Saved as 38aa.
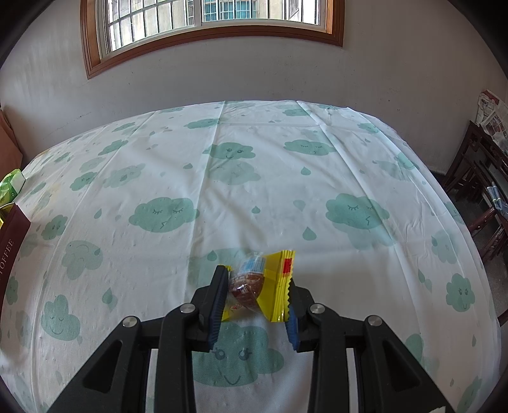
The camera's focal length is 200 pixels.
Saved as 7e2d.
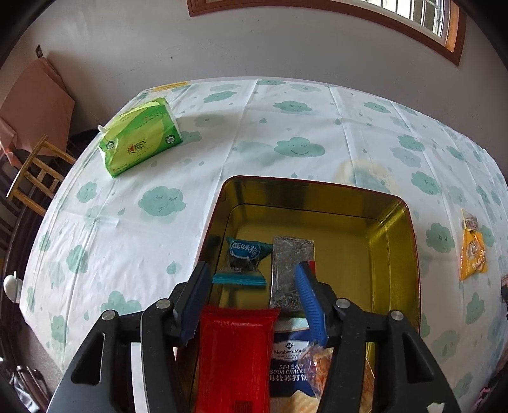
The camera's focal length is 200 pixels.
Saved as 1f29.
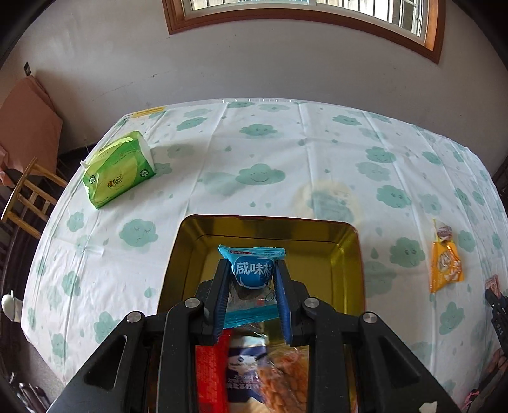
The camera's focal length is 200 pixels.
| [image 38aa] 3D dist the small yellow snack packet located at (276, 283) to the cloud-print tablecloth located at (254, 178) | 13.0 cm. |
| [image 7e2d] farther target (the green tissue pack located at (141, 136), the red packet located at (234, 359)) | The green tissue pack. |
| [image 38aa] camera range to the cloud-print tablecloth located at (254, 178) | 19.9 cm. |
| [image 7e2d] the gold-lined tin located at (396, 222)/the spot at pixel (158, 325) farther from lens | The gold-lined tin located at (396, 222). |
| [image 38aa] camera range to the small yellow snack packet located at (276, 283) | 9.3 cm. |
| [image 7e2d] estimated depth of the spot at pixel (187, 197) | 22.5 cm. |
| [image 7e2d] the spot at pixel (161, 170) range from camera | 25.3 cm. |
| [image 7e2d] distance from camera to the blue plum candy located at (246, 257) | 15.5 cm. |
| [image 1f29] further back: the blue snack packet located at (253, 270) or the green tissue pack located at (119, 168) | The green tissue pack. |
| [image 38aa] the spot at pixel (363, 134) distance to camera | 29.1 cm. |
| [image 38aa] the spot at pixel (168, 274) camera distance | 13.0 cm. |
